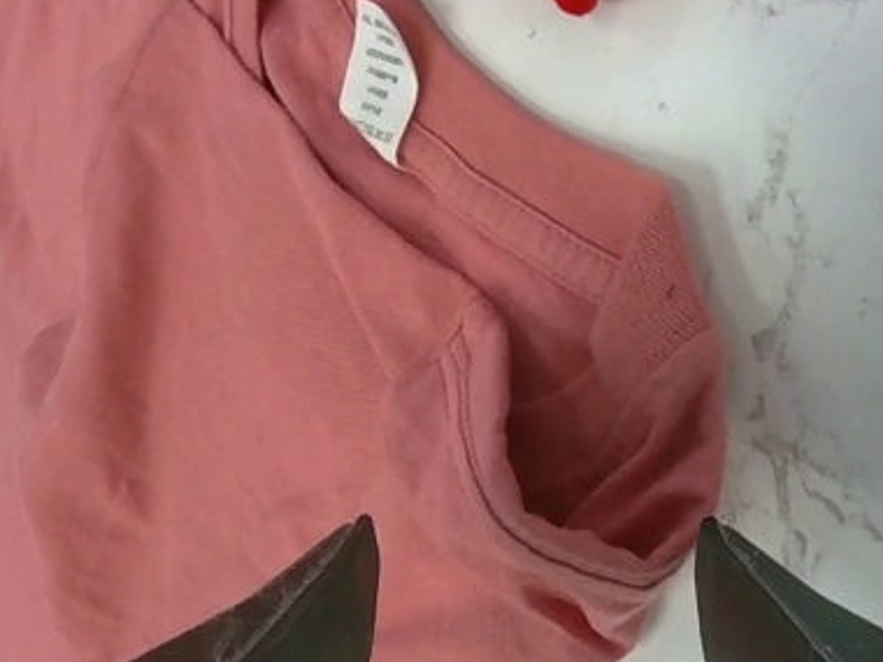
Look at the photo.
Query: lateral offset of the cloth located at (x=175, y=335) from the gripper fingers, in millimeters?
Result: 115 millimeters to the left
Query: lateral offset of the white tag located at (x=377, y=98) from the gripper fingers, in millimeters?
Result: 38 millimeters to the left
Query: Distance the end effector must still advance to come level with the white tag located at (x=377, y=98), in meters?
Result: 0.12 meters
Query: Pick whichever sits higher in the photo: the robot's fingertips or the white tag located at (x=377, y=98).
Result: the white tag located at (x=377, y=98)
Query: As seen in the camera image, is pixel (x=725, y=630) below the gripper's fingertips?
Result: yes
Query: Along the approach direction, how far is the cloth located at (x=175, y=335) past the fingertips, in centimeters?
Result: 13 centimeters
